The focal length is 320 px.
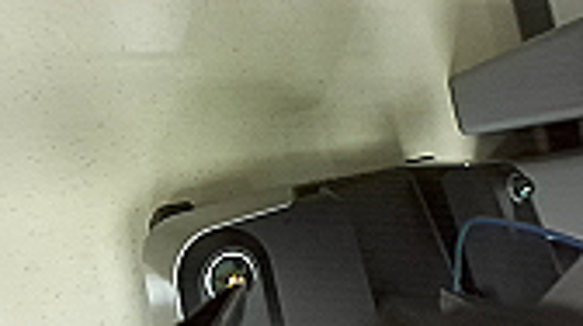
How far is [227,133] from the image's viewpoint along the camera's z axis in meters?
0.65

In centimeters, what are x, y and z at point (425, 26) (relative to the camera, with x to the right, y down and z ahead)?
(41.9, -42.8, 98.5)

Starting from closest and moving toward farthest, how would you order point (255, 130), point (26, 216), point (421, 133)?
1. point (26, 216)
2. point (255, 130)
3. point (421, 133)

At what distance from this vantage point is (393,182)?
0.52 meters

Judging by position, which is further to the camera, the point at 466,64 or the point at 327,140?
the point at 466,64

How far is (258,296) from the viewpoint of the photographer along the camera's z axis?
343 millimetres

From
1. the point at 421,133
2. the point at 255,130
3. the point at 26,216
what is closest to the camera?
the point at 26,216

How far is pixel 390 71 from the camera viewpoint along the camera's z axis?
89.1 cm

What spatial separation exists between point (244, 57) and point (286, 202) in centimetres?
42.8

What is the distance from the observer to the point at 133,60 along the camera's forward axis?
1.963 feet

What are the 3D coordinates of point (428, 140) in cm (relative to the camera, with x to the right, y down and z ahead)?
(40.5, -6.6, 92.7)

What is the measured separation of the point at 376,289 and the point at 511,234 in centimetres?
28.8

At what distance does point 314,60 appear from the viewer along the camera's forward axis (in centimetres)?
77.9

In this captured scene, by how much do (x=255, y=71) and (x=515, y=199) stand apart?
57.0 centimetres

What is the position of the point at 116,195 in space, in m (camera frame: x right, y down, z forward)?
(-0.305, 0.058, 0.550)

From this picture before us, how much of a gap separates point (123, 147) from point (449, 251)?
22.98 inches

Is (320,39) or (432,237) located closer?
(432,237)

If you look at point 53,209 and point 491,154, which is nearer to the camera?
point 53,209

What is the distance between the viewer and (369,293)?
0.40m

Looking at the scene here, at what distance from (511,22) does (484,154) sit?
0.59 metres

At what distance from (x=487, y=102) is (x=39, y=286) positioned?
1.12 m

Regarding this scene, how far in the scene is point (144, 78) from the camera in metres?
0.60

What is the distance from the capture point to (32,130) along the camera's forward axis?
1.693ft
